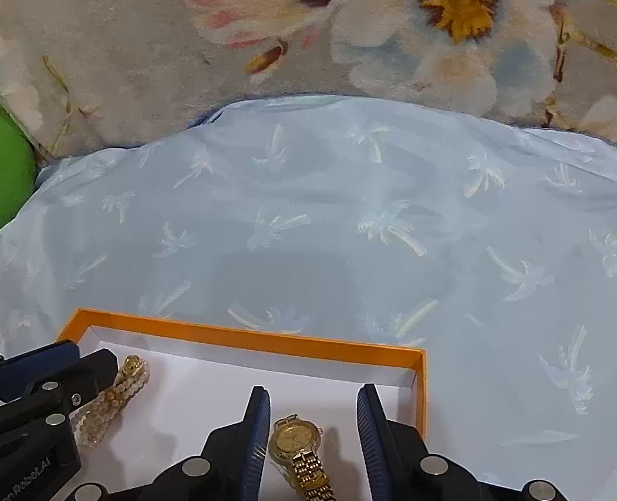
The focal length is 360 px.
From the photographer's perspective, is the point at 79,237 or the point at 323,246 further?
the point at 79,237

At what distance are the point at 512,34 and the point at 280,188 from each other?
10.41 inches

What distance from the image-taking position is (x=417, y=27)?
28.1 centimetres

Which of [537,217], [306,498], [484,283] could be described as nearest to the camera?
[306,498]

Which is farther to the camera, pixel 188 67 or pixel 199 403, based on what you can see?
pixel 188 67

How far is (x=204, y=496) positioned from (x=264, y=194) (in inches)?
10.40

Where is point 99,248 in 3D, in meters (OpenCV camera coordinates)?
(-0.190, -0.008, 0.293)

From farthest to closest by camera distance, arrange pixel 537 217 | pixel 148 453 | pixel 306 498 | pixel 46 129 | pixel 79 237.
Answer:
pixel 46 129 → pixel 79 237 → pixel 537 217 → pixel 148 453 → pixel 306 498

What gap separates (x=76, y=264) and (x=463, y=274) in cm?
31.7

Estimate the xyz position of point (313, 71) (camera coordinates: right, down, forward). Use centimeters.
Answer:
(0.4, -19.0, 34.9)

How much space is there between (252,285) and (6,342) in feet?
0.73

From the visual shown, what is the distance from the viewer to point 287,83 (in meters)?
0.36

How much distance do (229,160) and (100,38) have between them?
9.51 inches

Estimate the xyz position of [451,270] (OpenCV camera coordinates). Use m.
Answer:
(0.094, 0.011, 0.227)

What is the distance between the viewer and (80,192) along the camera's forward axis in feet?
1.19

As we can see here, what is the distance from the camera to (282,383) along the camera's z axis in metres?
0.18

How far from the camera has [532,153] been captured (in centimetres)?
27.9

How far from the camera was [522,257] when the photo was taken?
22.2 centimetres

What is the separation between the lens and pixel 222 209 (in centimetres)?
30.8

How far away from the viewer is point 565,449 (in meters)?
0.13

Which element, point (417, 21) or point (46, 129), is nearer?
point (417, 21)

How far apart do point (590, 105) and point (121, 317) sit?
0.46 m

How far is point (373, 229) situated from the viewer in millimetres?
265
